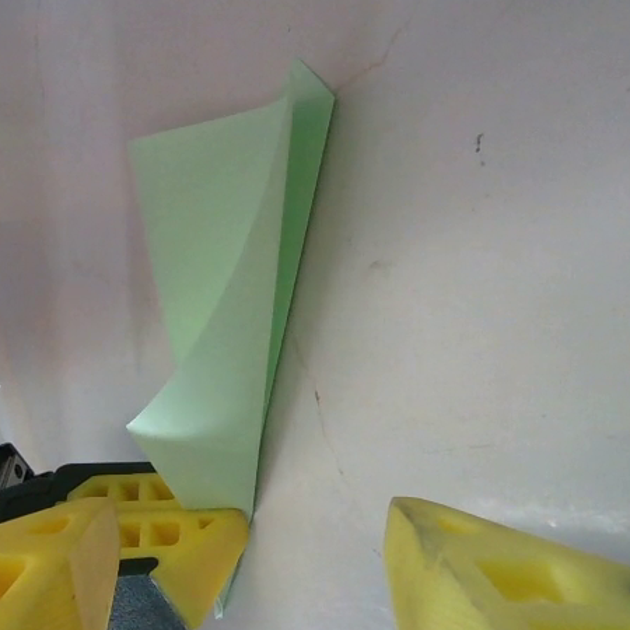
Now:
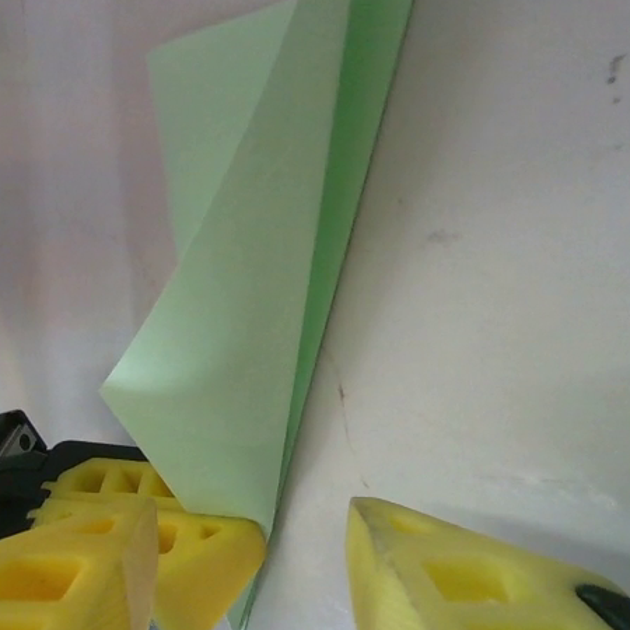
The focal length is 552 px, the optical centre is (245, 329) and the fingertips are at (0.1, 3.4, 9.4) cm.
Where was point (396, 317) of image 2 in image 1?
[354, 329]
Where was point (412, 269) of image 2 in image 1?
[361, 290]
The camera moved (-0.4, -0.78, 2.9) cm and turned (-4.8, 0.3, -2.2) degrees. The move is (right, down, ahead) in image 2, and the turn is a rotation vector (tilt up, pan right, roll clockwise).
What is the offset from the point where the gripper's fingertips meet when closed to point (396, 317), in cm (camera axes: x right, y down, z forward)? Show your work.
In image 1: (354, 329)
Lens distortion: small
Without the rotation = (354, 329) rotated by (4.8, -0.3, 2.2) degrees = (352, 287)
Shift in x = 352 − 396 = -44 px
Pixels from centre = 352 − 245 = 107 px
Depth = (focal length × move right − pixels from centre × move ahead) ÷ shift = (552 × (-0.4) − 107 × 2.9) ÷ (-44) = (-220.8 − 310.3) ÷ (-44) = -531.1 ÷ (-44) = 12.1 cm
Right of the camera = (x − centre x) × depth ÷ focal length = (396 − 245) × 12.1 ÷ 552 = 3.3 cm
Down from the camera = (y − centre y) × depth ÷ focal length = (317 − 329) × 12.1 ÷ 552 = -0.3 cm
From the fingertips = (right, down, depth) − fingertips = (3.3, -0.3, 12.1) − (0.1, 3.4, 9.4) = (3.2, -3.7, 2.7) cm
Would the fingertips close on that exact spot? no
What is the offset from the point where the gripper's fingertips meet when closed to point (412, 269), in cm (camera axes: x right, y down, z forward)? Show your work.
In image 1: (361, 290)
Lens distortion: small
Without the rotation = (361, 290) rotated by (4.8, -0.3, 2.2) degrees = (361, 248)
Shift in x = 361 − 412 = -51 px
Pixels from centre = 361 − 245 = 116 px
Depth = (focal length × move right − pixels from centre × move ahead) ÷ shift = (552 × (-0.4) − 116 × 2.9) ÷ (-51) = (-220.8 − 336.4) ÷ (-51) = -557.2 ÷ (-51) = 10.9 cm
Right of the camera = (x − centre x) × depth ÷ focal length = (412 − 245) × 10.9 ÷ 552 = 3.3 cm
Down from the camera = (y − centre y) × depth ÷ focal length = (269 − 329) × 10.9 ÷ 552 = -1.2 cm
From the fingertips = (right, down, depth) − fingertips = (3.3, -1.2, 10.9) − (0.1, 3.4, 9.4) = (3.2, -4.6, 1.5) cm
Would the fingertips close on that exact spot? no
